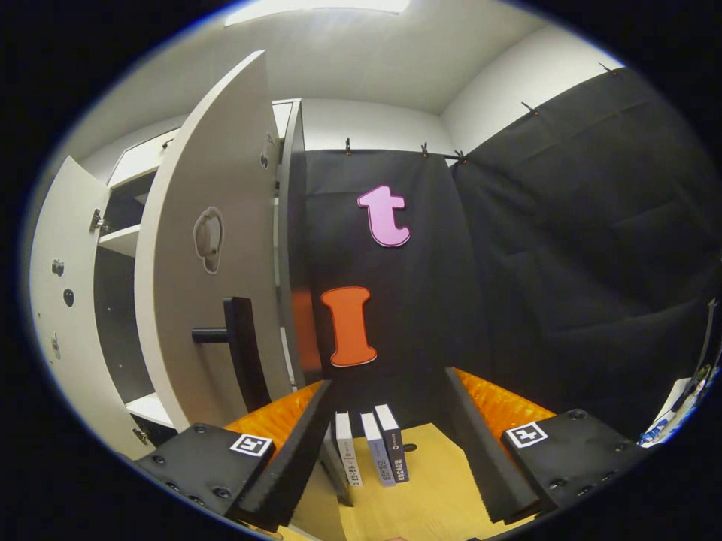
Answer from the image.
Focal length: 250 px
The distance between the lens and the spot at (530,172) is 27 inches.
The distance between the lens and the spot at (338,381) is 31 inches.
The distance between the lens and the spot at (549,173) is 24 inches.
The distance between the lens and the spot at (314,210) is 36 inches.
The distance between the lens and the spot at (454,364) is 34 inches.
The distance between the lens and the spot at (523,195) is 29 inches.
